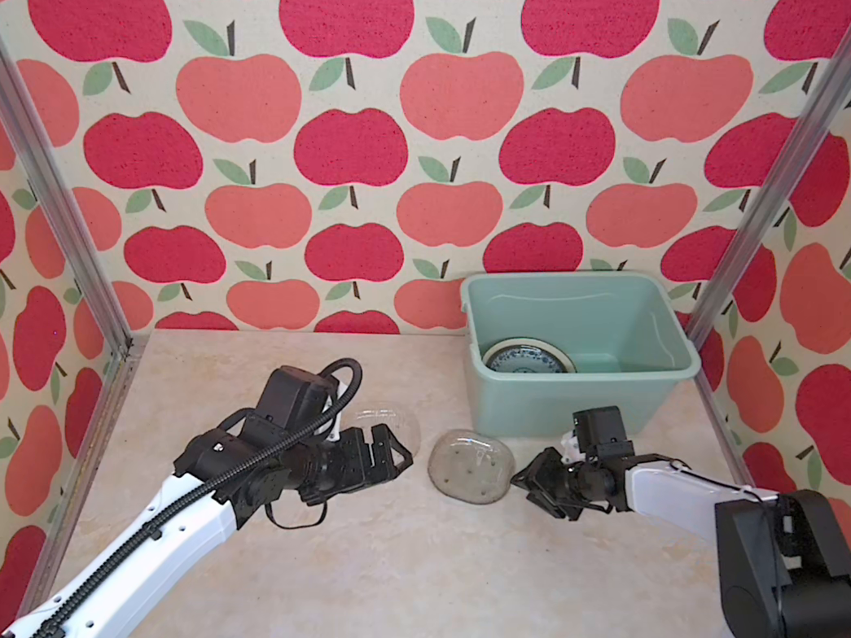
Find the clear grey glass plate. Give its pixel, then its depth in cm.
(467, 465), 104.7 cm
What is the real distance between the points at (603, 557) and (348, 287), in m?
0.67
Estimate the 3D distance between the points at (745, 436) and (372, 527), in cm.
71.5
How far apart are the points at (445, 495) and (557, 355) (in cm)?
35.7
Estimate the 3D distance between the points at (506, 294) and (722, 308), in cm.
44.5
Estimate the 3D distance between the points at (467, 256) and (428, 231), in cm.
9.6
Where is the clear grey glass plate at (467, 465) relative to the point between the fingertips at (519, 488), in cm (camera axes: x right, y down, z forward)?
-7.5, -2.9, 6.9
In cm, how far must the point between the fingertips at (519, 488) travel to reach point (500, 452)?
9.1
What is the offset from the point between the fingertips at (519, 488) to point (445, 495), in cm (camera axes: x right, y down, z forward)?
-12.0, 1.2, 1.0
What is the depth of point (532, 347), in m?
1.14
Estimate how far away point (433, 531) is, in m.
0.96
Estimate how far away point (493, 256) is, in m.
1.13
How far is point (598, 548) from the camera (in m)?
0.94
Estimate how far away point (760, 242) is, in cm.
105.0
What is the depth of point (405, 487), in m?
1.02
